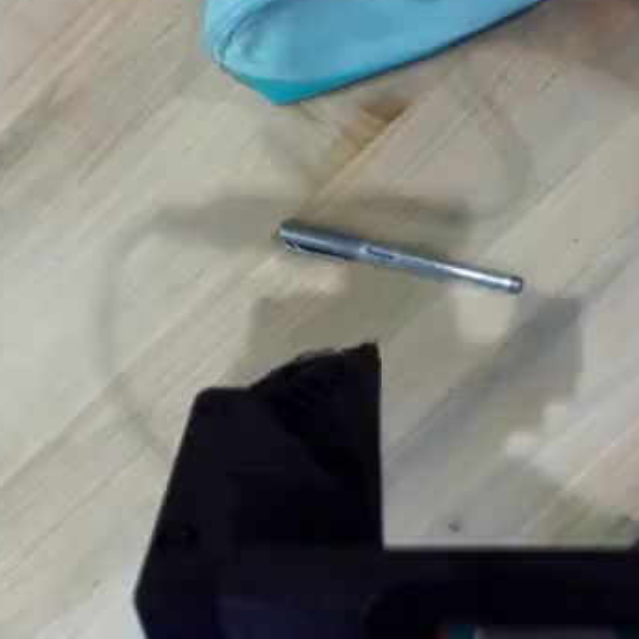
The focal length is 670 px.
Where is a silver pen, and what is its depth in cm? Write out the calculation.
Pixel: (317, 241)
Edges: (278, 231), (518, 292)
Apparent size = sqrt((518 - 278)^2 + (292 - 231)^2) = 248 px
Actual size ≈ 14.2 cm
Depth = focal length * actual size / apparent size = 670 * 14.2 / 248 = 38.4 cm
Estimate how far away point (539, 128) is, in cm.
39.1
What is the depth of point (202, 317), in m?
0.381
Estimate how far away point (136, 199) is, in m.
0.373
